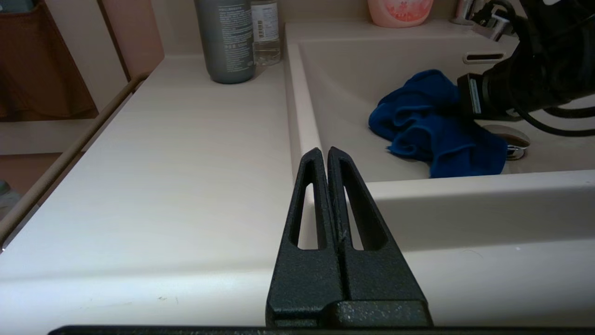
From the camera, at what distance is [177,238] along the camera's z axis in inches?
9.32

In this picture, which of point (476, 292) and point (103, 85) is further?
point (103, 85)

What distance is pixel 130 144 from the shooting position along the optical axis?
339mm

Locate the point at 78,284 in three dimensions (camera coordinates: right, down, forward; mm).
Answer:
(-149, 76, 203)

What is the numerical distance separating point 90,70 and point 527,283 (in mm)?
720

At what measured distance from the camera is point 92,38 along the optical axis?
53.6cm

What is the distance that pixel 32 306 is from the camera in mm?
192

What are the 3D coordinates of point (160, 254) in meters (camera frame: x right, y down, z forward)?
(-0.103, 0.062, 0.225)

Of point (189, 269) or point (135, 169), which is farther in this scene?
point (135, 169)

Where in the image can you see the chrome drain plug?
(511, 140)

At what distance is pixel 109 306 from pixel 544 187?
0.280 meters

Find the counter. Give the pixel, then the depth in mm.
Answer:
[186,163], 310 mm

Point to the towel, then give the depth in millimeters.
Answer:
(432,125), 337 millimeters

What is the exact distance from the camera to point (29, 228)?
246 mm

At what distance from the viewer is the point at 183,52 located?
56.0cm

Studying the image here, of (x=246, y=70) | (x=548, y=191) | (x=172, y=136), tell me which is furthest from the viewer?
(x=246, y=70)

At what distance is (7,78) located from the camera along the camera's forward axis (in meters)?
0.553

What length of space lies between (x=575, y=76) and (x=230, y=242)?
303mm

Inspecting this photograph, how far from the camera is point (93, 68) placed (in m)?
0.573

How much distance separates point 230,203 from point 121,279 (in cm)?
9.9
